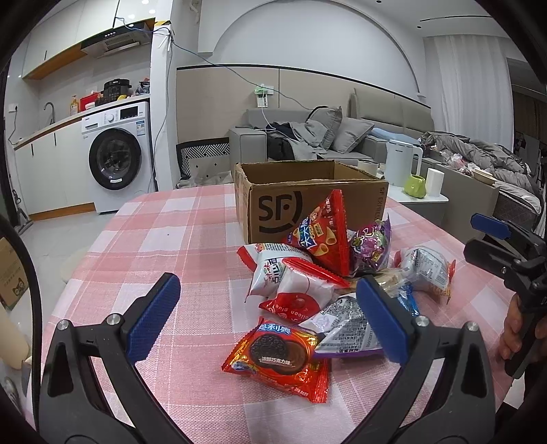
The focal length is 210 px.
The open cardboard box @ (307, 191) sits 24.5 centimetres from the camera.
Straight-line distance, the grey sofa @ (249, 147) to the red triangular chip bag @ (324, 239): 123.9 centimetres.
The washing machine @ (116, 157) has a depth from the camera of 133.9 centimetres.
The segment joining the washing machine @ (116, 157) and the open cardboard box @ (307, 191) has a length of 172.5 centimetres.
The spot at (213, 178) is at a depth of 206.4 centimetres.
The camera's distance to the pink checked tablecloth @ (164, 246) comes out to 31.2 centimetres.
